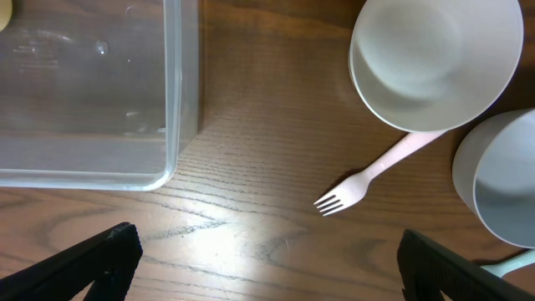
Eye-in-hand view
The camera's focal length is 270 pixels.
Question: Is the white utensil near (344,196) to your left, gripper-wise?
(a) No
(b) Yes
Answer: (a) No

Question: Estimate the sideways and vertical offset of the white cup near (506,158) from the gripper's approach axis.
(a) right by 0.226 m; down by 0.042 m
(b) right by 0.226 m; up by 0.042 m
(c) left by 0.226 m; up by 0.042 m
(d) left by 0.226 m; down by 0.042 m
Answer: (a) right by 0.226 m; down by 0.042 m

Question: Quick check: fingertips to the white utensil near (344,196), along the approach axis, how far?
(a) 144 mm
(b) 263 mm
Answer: (a) 144 mm

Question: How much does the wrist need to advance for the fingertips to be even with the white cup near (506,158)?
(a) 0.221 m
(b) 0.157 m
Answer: (b) 0.157 m

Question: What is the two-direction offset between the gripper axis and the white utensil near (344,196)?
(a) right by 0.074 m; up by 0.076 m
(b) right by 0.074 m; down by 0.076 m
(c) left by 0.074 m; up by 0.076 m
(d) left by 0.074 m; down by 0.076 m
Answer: (b) right by 0.074 m; down by 0.076 m

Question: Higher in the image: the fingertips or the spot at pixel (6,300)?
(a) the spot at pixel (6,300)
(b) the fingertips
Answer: (b) the fingertips

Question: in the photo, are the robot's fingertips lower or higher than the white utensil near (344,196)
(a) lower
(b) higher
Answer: (a) lower

